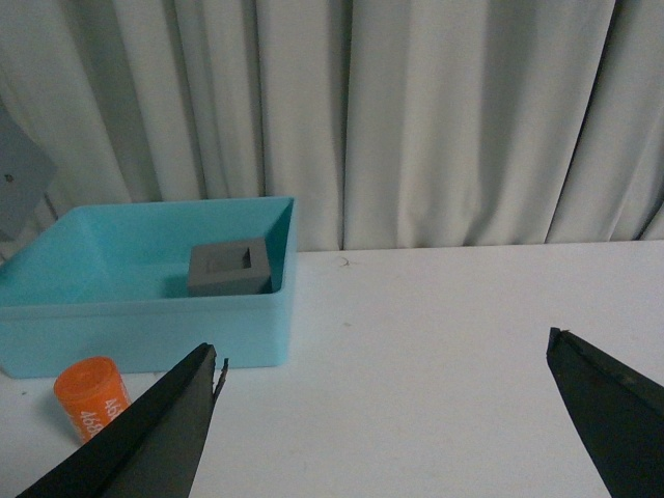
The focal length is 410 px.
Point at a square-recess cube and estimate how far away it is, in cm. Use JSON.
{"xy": [230, 266], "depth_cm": 49.5}
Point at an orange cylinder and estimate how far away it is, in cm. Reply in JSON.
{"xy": [91, 396], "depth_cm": 32.2}
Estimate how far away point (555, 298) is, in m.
0.55
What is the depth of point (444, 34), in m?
0.48
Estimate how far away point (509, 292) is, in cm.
55.8
